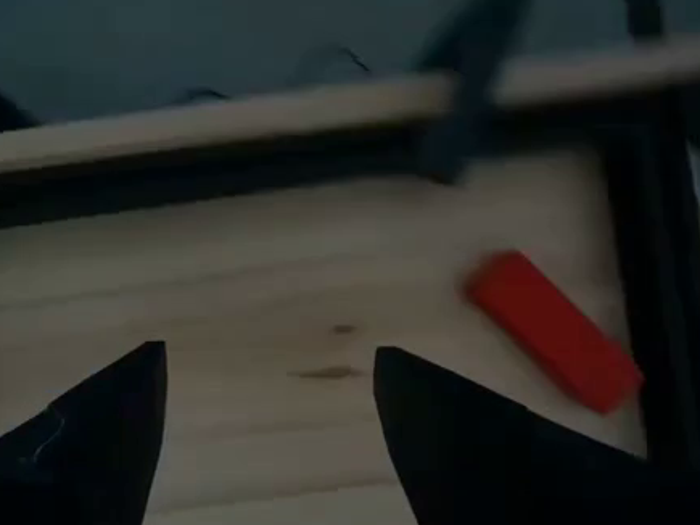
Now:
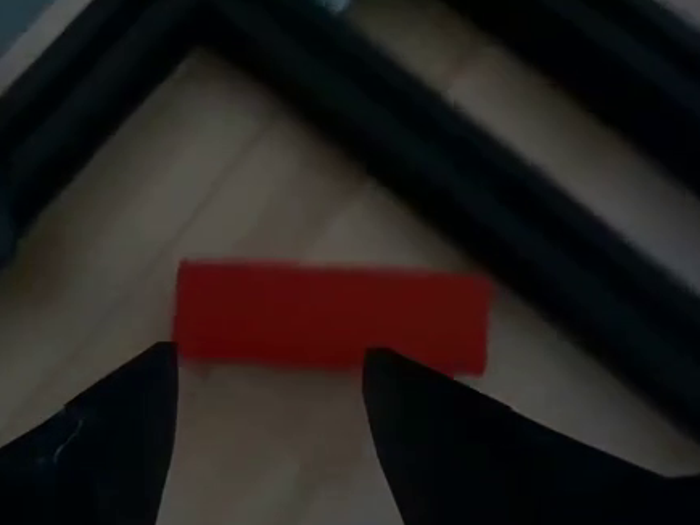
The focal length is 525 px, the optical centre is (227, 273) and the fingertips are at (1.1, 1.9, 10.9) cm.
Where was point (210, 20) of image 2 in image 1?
[628, 148]
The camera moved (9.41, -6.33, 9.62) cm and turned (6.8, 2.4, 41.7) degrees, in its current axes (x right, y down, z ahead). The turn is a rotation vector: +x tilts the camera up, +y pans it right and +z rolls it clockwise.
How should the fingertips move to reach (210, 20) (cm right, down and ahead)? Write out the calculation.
Same point in image 1: (628, 148)
Lens distortion: small
Corrected for the turn = (628, 148) rotated by (-6.8, -2.4, -41.7) degrees = (429, 0)
Shift in x = 429 - 210 = 219 px
Pixels from centre = 429 - 227 = 202 px
Depth = (focal length * move right - pixels from centre * move ahead) / shift = (525 * 9.41 - 202 * 9.62) / 219 = (4940.25 - 1943.24) / 219 = 2997.01 / 219 = 13.7 cm
Right of the camera = (x - centre x) * depth / focal length = (210 - 227) * 13.7 / 525 = -0.4 cm
Down from the camera = (y - centre y) * depth / focal length = (20 - 273) * 13.7 / 525 = -6.6 cm
From the fingertips = (right, down, depth) - fingertips = (-0.4, -6.6, 13.7) - (1.1, 1.9, 10.9) = (-1.5, -8.5, 2.8) cm
Between the fingers? no
